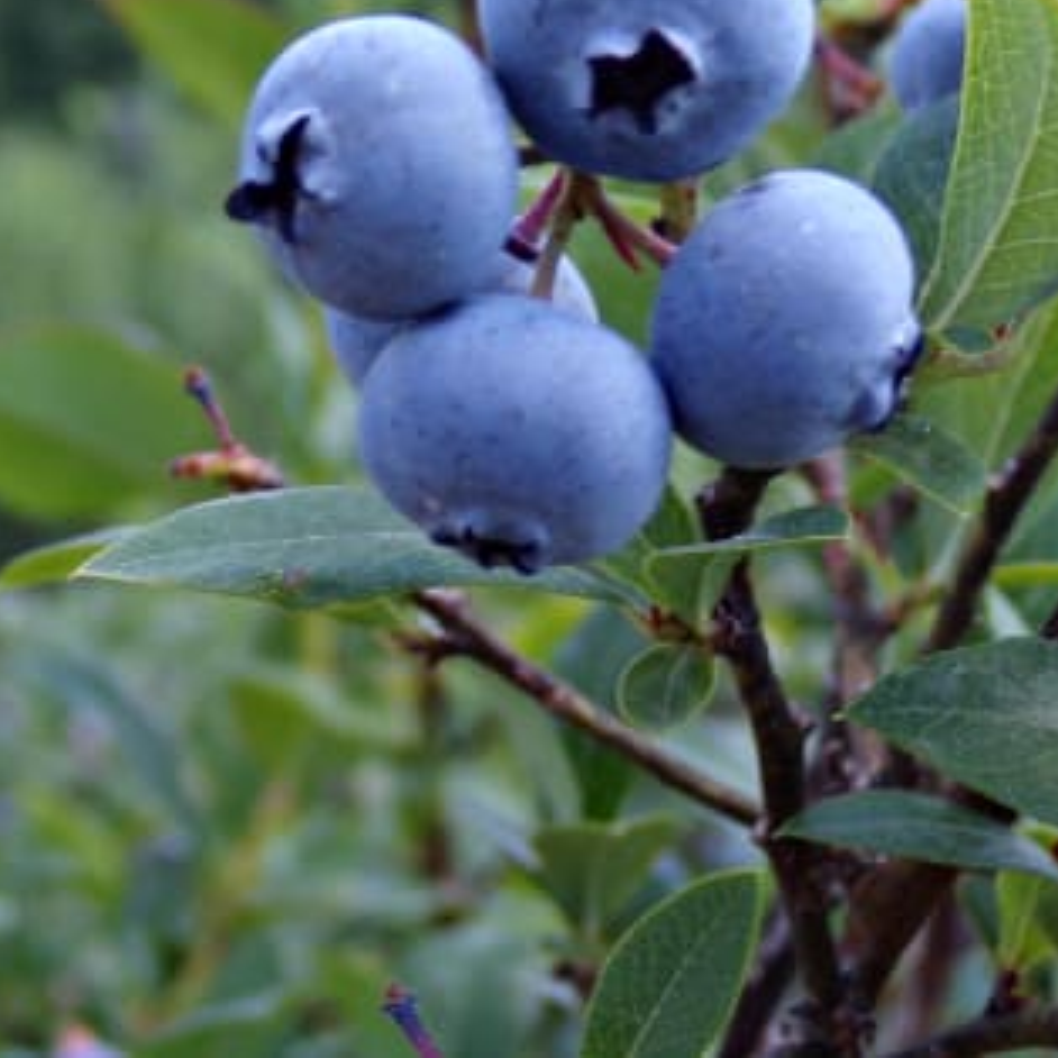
[request] What is the true 3D distance from the green leaf at (308, 550) to the blueberry at (645, 18)? Round it. Say it as you would aloud.
[reply] Four centimetres.
[request] Depth of the blueberry cluster from the viewer? Round it. Say it as you would aloud.
[reply] Fourteen centimetres.
